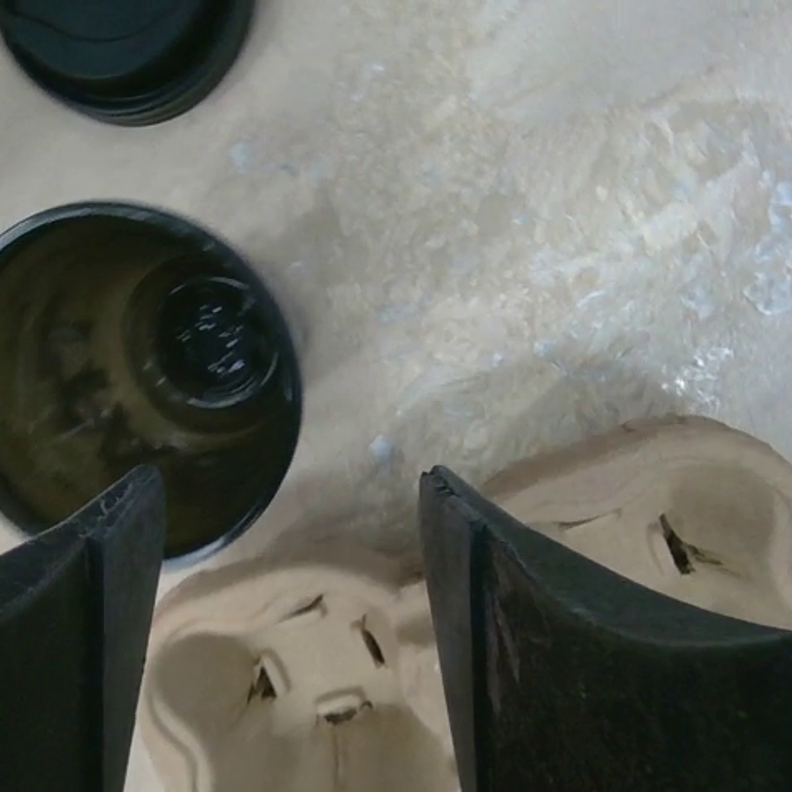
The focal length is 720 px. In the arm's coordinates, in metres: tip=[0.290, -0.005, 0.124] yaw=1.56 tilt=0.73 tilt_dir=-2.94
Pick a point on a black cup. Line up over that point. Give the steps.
Black cup: at (122, 367)
Where the gripper would land: (353, 392)
Error right in the image ≈ -0.075 m
Error up in the image ≈ 0.011 m
Image right, in the arm's axes = (cos(yaw), sin(yaw)) = (cos(1.56), sin(1.56)) = (0.011, 1.000)
Image up, in the arm's axes = (-sin(yaw), cos(yaw)) = (-1.000, 0.011)
Move = error right × image right + error up × image up = -0.075 × (0.011, 1.000) + 0.011 × (-1.000, 0.011) = (-0.012, -0.075) m
Target = tip + move = (0.290, -0.005) + (-0.012, -0.075) = (0.278, -0.080) m
Distance to move = √((-0.012)² + (-0.075)²) = 0.076 m
Lined up before the move (within 0.02 m)? 0.076 ≥ 0.02, so no
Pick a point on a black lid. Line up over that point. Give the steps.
Black lid: at (127, 58)
Where the gripper would land: (353, 392)
Error right in the image ≈ -0.068 m
Error up in the image ≈ 0.107 m
Image right, in the arm's axes = (cos(yaw), sin(yaw)) = (cos(1.56), sin(1.56)) = (0.011, 1.000)
Image up, in the arm's axes = (-sin(yaw), cos(yaw)) = (-1.000, 0.011)
Move = error right × image right + error up × image up = -0.068 × (0.011, 1.000) + 0.107 × (-1.000, 0.011) = (-0.108, -0.067) m
Target = tip + move = (0.290, -0.005) + (-0.108, -0.067) = (0.182, -0.072) m
Distance to move = √((-0.108)² + (-0.067)²) = 0.127 m
Lined up before the move (within 0.02 m)? 0.127 ≥ 0.02, so no
